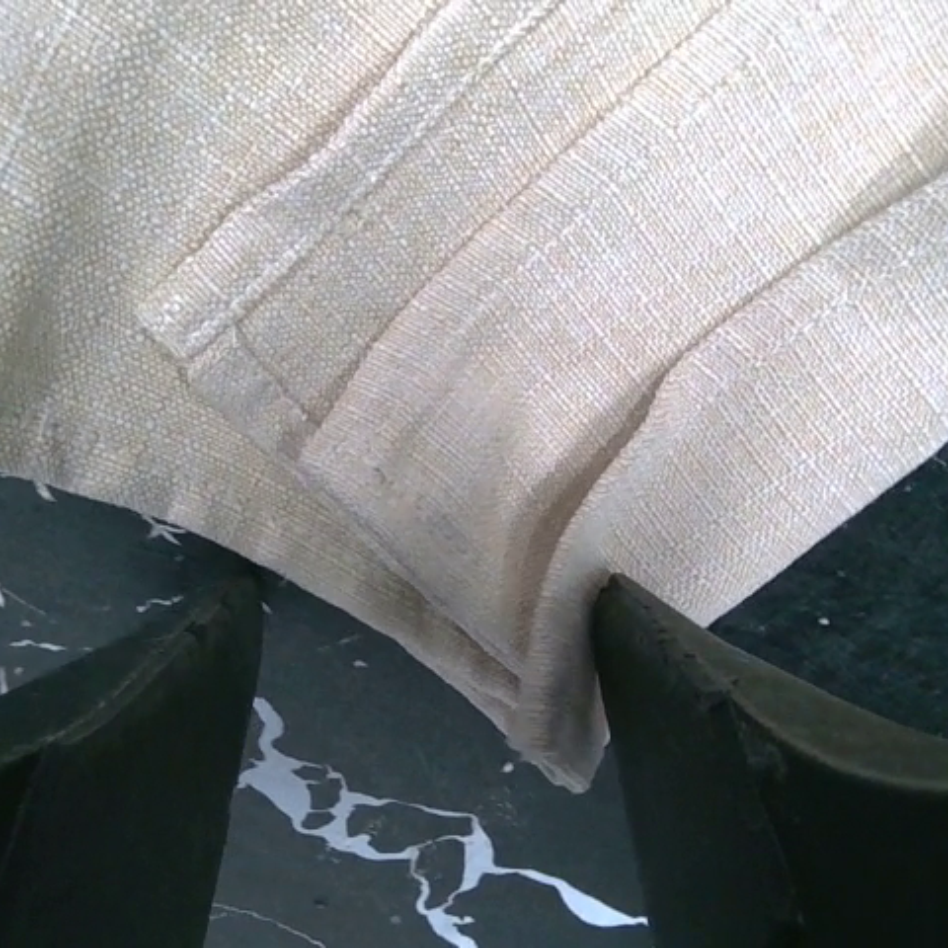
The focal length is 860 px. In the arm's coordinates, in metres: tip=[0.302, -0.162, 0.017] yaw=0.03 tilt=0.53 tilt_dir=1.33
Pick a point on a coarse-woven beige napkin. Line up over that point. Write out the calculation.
Coarse-woven beige napkin: pixel (496, 297)
Going straight down, the gripper lands at: (423, 583)
Error right in the picture ≈ 0.010 m
Error up in the picture ≈ 0.050 m
Picture right, in the arm's axes = (cos(yaw), sin(yaw)) = (cos(0.03), sin(0.03)) = (1.000, 0.030)
Picture up, in the arm's axes = (-sin(yaw), cos(yaw)) = (-0.030, 1.000)
Move = error right · picture right + error up · picture up = 0.010 · (1.000, 0.030) + 0.050 · (-0.030, 1.000) = (0.009, 0.050) m
Goal = tip + move = (0.302, -0.162) + (0.009, 0.050) = (0.311, -0.112) m
Length of the move = √(0.009² + 0.050²) = 0.051 m
Lined up before moving (within 0.02 m)? 0.051 ≥ 0.02, so no
